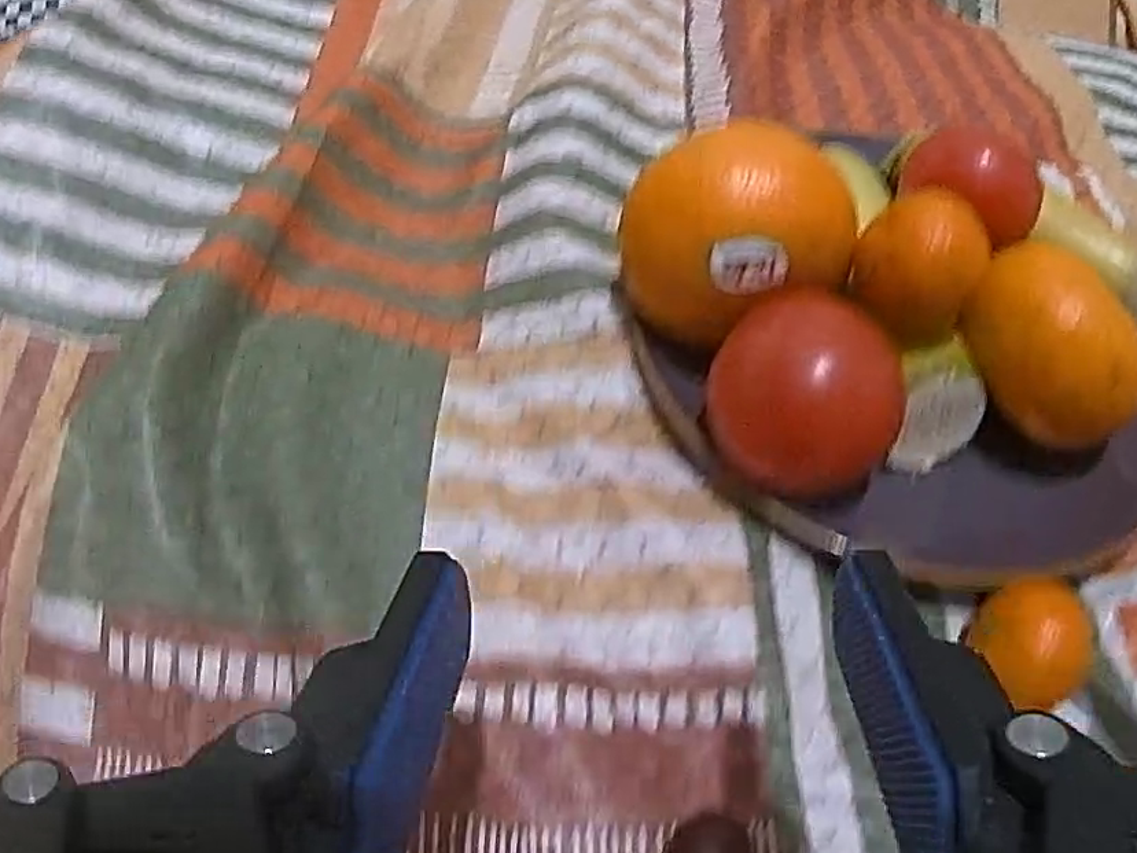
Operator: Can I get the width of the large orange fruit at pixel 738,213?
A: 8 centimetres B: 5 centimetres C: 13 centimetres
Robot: B
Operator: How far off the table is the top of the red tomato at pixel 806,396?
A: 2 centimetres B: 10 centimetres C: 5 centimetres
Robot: C
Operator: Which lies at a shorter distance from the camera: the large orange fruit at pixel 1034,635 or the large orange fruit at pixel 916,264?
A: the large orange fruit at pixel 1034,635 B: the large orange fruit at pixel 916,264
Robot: A
